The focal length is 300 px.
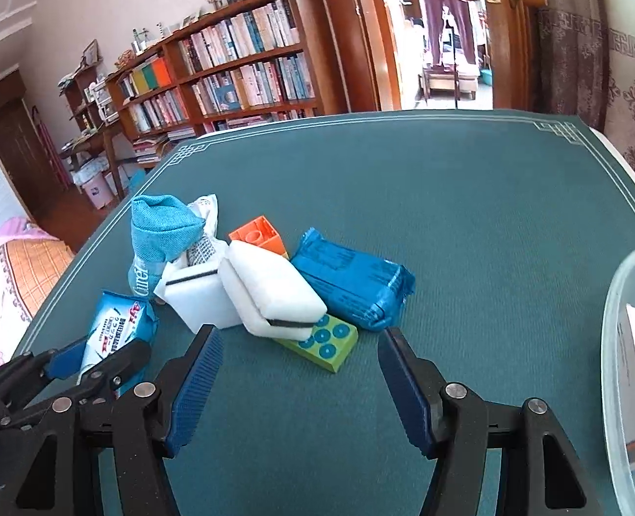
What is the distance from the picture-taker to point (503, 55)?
35.7 cm

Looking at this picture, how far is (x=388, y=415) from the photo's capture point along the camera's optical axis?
15.2 centimetres

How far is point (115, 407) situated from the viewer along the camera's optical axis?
6.1cm

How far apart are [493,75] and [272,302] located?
548mm

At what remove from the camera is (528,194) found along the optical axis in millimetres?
243

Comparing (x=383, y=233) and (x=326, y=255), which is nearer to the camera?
(x=326, y=255)

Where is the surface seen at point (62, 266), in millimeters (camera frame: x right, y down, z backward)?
(-1086, 45, -951)

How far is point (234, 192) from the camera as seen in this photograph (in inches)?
14.07

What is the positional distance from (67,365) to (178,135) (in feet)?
5.992

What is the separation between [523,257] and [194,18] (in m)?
1.794

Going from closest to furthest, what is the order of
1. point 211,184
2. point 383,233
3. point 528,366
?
point 528,366 → point 383,233 → point 211,184

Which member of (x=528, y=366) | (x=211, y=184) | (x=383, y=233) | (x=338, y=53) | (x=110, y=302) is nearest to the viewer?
(x=528, y=366)

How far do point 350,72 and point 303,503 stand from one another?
4.639ft

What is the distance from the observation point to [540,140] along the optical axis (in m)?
0.301

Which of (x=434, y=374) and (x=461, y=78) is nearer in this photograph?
(x=434, y=374)

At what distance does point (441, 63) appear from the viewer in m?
2.191

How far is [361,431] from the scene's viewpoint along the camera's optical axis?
0.148 m

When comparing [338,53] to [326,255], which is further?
[338,53]

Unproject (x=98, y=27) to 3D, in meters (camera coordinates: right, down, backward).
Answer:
(-1.710, -1.837, -1.370)

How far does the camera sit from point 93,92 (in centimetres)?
160.3

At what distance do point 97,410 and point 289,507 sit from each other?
0.391ft

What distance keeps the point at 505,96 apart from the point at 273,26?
1017 mm

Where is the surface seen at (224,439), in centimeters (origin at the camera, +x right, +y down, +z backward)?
(-5.6, 11.3, -15.7)
